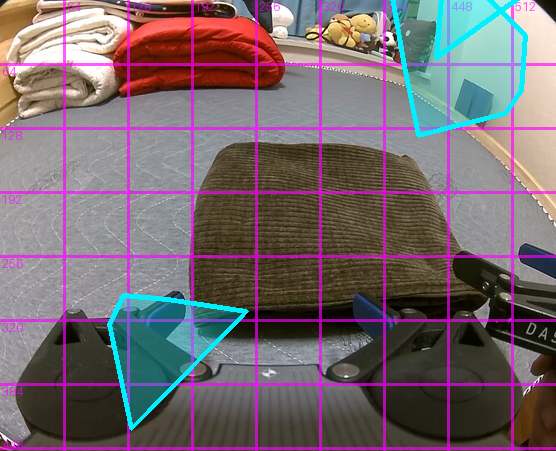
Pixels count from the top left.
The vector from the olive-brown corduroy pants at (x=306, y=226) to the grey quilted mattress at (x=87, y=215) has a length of 0.32 m.
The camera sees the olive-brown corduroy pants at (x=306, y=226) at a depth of 0.26 m.
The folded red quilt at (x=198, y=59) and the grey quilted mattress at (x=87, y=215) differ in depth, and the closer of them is the grey quilted mattress.
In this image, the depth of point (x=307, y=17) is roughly 1.39 m.
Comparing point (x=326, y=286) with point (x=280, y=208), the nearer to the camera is point (x=326, y=286).
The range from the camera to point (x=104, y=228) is 0.31 m.
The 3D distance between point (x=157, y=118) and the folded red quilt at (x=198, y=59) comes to 0.28 m.
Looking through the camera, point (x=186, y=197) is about 0.36 m away.
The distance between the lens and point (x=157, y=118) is 0.57 m.
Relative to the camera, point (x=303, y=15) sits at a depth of 1.38 m.
